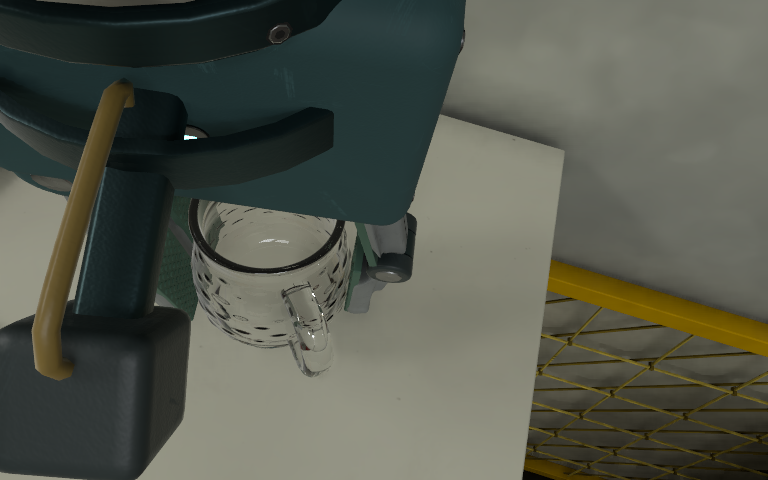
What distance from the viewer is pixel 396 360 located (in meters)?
0.32

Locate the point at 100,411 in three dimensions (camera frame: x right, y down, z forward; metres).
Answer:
(-0.043, 0.026, 0.082)

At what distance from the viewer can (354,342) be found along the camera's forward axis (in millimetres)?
324

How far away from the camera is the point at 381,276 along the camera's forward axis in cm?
23.3

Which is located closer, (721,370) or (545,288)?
(545,288)

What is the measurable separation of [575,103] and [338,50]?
15.01 inches

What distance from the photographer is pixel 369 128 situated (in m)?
0.10

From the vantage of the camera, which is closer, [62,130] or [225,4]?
[225,4]

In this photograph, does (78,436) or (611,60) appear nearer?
(78,436)

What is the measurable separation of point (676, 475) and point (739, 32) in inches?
34.66

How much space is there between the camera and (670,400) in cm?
75.6

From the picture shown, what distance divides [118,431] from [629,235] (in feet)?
1.70

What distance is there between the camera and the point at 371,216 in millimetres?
136

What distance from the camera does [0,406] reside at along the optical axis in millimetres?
82

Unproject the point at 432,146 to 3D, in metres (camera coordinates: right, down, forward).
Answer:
(0.038, -0.073, 0.425)

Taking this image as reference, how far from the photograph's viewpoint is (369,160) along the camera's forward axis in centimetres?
11.1

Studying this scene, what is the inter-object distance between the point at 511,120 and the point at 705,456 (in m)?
0.67

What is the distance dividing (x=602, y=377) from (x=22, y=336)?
785mm

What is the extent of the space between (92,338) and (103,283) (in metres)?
0.01

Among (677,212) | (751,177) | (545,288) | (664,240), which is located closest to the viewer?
(545,288)

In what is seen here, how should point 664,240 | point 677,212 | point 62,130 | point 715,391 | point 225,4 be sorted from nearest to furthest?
point 225,4 < point 62,130 < point 677,212 < point 664,240 < point 715,391

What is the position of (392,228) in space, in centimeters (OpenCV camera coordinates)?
(0.3, -0.4, 20.4)

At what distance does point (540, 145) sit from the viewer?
1.442 feet
